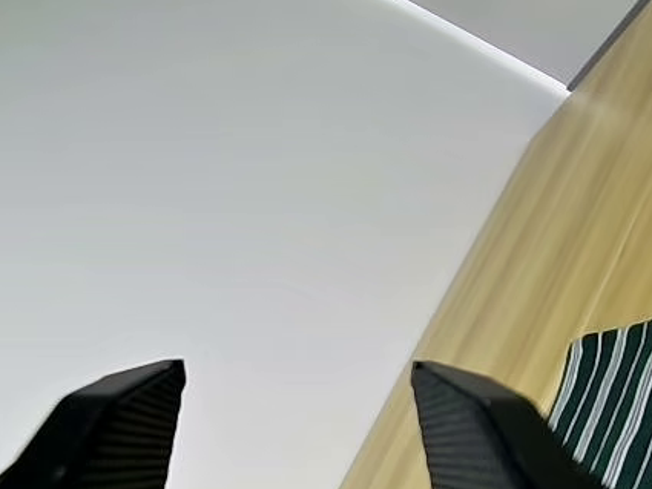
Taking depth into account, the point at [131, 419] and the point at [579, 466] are 0.07 m apart.
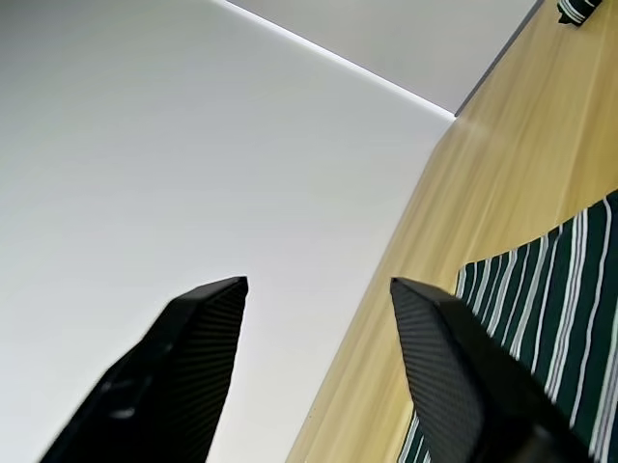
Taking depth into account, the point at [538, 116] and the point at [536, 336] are 0.30 m apart.
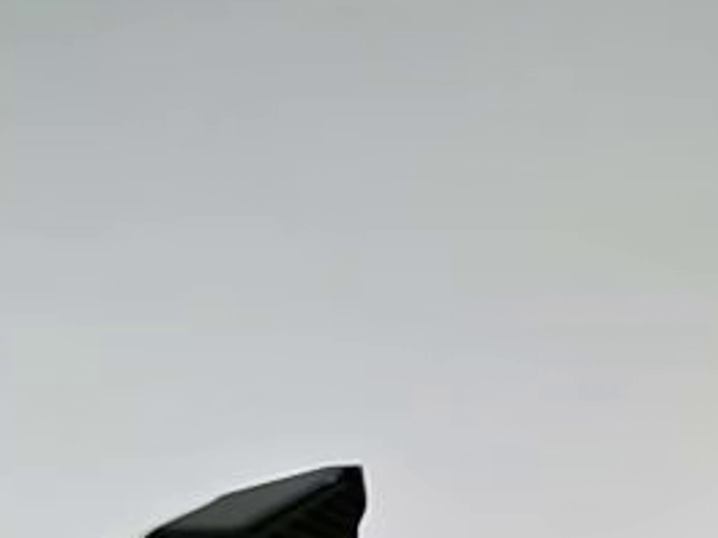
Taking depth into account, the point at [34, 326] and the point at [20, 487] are 0.12 m apart.
